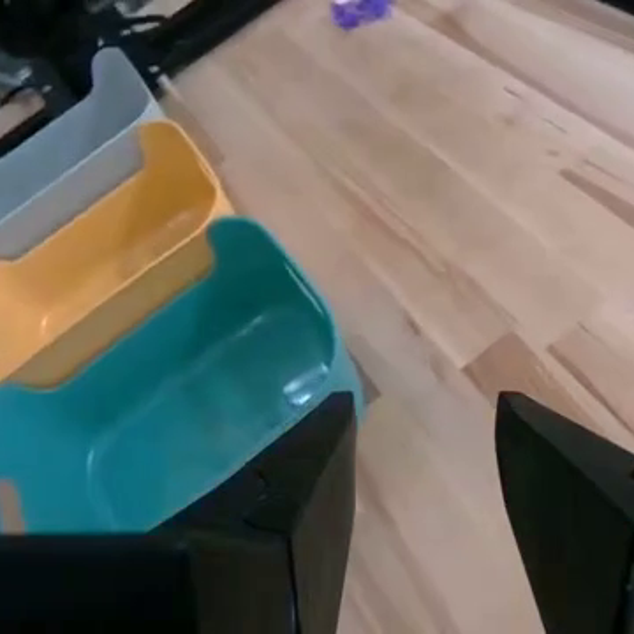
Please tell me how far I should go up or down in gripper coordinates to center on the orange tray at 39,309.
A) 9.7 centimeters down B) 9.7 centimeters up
A
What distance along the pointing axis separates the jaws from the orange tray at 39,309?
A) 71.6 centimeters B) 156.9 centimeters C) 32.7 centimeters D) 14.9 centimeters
C
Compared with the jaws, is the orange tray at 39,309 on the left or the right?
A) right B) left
B
